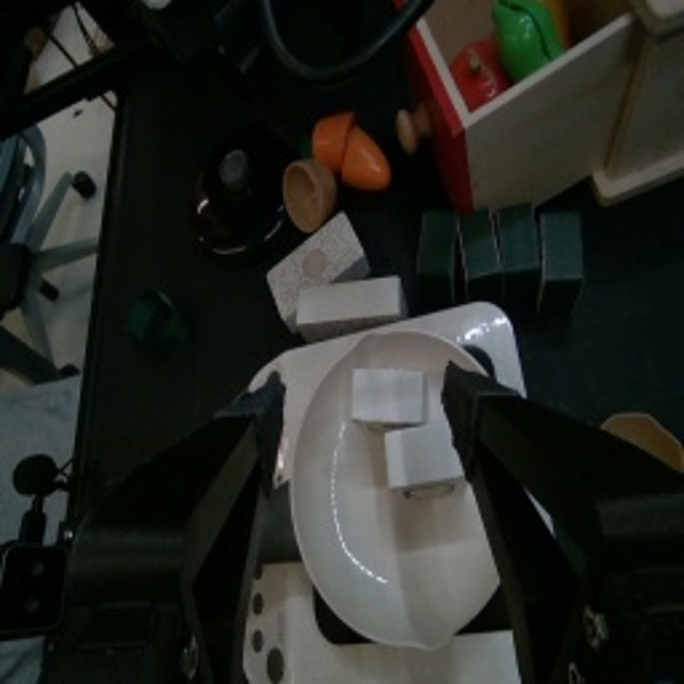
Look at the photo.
The camera depth at the carrot @ (351,148) is 14.4 in.
In this photo, of the point at (346,158) and the white plate @ (348,525), the one closer to the camera is the white plate @ (348,525).
The straight-line distance between the white plate @ (348,525) and the carrot @ (351,148) is 9.2 in.
From the point at (164,209) to the point at (356,546) it is 13.6 in.
The point at (164,209) sits 18.2 in from the camera.
The camera depth at the point at (399,177) is 15.2 in.
